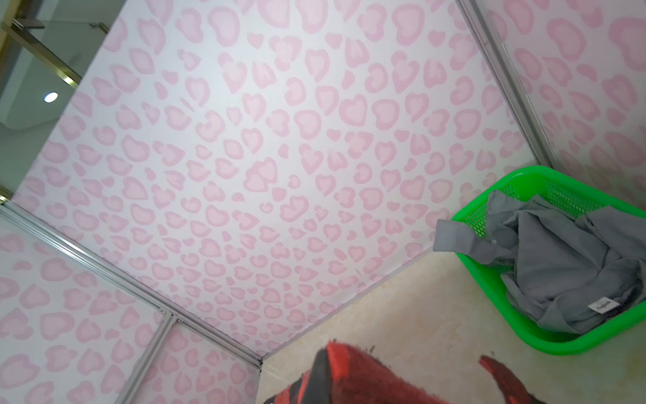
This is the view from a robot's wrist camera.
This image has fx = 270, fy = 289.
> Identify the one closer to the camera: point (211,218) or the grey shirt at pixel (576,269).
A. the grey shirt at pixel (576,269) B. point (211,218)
A.
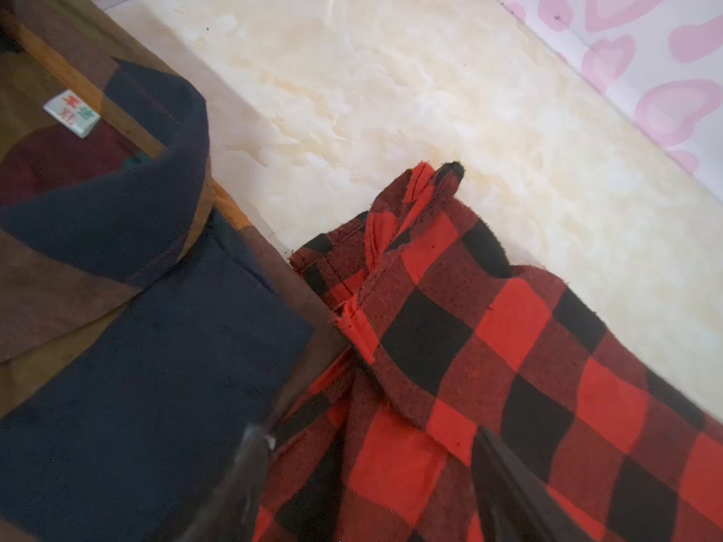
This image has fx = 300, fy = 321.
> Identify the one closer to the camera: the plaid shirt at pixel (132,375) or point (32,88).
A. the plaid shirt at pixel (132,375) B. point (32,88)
A.
